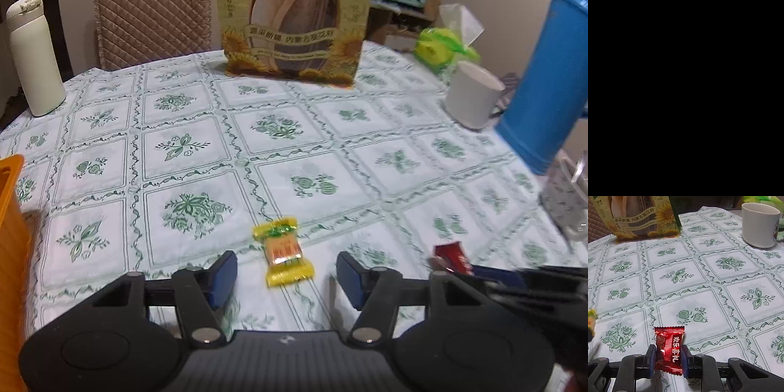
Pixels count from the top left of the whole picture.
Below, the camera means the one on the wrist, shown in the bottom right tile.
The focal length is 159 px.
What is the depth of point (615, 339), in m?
0.199
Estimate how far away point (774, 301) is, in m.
0.186
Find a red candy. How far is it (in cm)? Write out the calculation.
Pixel: (669, 350)
Endpoints: (669, 326), (669, 373)
Apparent size = 373 - 326 = 47 px
Real size ~ 4.5 cm
Distance from the camera = focal length * real size / apparent size = 159 * 4.5 / 47 = 15.2 cm
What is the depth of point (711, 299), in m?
0.210
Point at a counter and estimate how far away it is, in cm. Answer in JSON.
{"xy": [710, 282], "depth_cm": 23.2}
